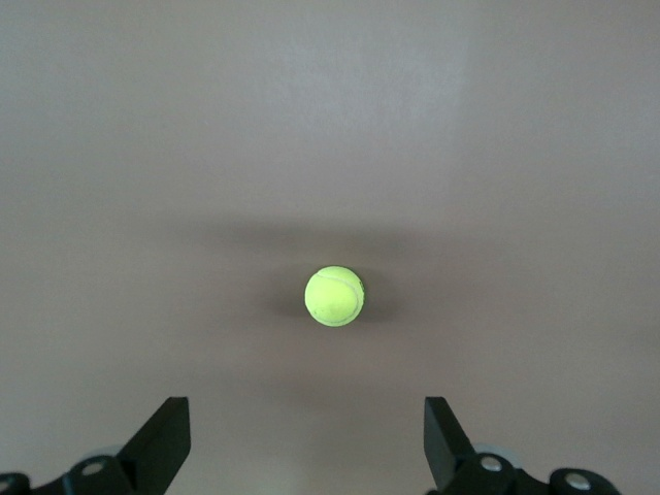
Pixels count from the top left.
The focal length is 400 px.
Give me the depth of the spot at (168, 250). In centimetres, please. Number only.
47.4
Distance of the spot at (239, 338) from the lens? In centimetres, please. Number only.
49.8
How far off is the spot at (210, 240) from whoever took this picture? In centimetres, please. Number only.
47.0
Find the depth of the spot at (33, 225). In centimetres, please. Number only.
47.0
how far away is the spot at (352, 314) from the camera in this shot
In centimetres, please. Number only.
43.8
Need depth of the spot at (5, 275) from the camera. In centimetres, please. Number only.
48.6
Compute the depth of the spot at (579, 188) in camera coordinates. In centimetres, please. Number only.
44.5
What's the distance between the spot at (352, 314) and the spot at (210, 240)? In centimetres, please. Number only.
18.6
